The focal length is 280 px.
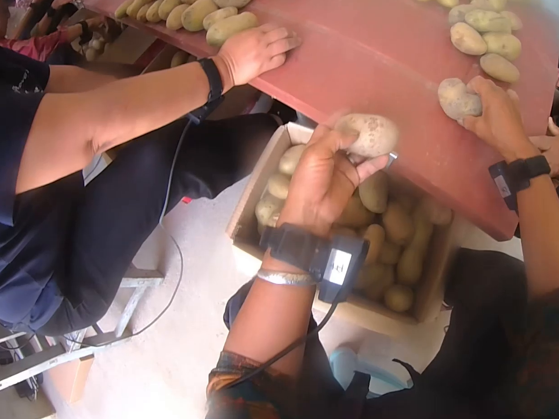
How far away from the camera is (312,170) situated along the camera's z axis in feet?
0.86

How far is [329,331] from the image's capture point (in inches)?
27.71

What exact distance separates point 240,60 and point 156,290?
73.5cm

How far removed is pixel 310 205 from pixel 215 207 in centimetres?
62.3

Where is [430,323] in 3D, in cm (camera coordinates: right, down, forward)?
(32.1, 25.9, 51.3)

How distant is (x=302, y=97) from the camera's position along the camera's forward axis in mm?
403

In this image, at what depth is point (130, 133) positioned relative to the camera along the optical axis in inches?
12.10

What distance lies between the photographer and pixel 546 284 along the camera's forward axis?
18.8cm

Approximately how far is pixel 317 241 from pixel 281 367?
0.14 metres

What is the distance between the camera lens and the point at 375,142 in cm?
27.1

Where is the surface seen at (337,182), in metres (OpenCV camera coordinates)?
(0.061, -0.029, 0.290)

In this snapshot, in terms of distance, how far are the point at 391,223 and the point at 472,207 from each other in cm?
20.4

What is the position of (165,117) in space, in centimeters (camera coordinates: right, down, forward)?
(-15.9, -11.9, 34.0)

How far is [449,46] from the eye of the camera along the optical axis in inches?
14.76

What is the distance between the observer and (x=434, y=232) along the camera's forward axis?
0.52 metres

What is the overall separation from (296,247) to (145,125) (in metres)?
0.24

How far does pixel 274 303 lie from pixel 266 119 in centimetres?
57.1

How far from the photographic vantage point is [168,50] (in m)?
0.72
